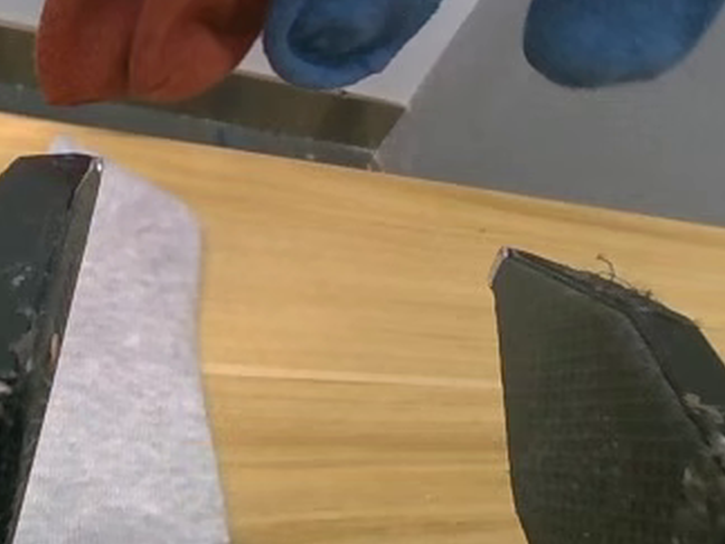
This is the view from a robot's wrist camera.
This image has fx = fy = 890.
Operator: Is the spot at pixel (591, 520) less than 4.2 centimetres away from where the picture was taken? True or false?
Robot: false
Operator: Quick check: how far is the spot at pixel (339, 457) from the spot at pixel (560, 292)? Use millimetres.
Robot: 228
